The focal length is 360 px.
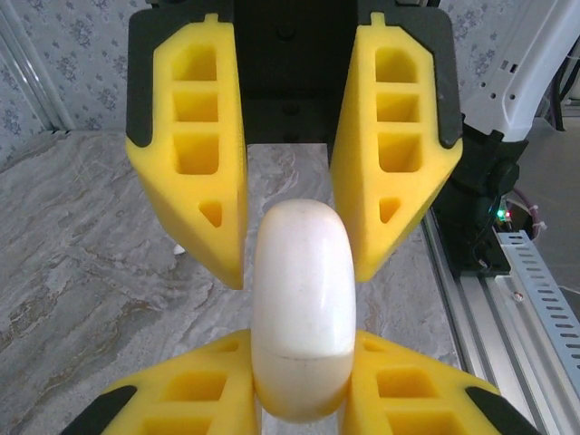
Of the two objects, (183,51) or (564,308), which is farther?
(564,308)

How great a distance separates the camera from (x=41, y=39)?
0.67 m

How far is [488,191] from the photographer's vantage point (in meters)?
0.41

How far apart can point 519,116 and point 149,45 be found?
15.10 inches

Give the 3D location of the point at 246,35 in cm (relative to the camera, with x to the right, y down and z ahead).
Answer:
(-1.6, -5.9, 11.4)

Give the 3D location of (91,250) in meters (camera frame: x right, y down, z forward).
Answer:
(-0.275, 0.044, 0.479)

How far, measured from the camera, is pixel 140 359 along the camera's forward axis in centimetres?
36.8

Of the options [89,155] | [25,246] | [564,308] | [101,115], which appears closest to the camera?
[564,308]

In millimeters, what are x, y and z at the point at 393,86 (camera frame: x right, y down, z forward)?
(25, -33, 89)

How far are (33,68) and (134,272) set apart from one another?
539 millimetres

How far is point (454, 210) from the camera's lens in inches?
18.26

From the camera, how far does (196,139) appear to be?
0.08 m

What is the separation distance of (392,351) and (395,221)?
2.8 cm

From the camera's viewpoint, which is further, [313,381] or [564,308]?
[564,308]

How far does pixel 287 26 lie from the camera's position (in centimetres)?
11.2

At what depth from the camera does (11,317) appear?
40.7 centimetres

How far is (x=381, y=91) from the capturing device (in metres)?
0.09

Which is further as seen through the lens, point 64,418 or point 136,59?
point 64,418

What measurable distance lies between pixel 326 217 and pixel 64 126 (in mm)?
902

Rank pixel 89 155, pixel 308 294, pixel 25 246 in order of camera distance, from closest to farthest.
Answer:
pixel 308 294
pixel 25 246
pixel 89 155

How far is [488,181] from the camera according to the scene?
399mm

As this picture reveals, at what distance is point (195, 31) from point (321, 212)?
0.188ft
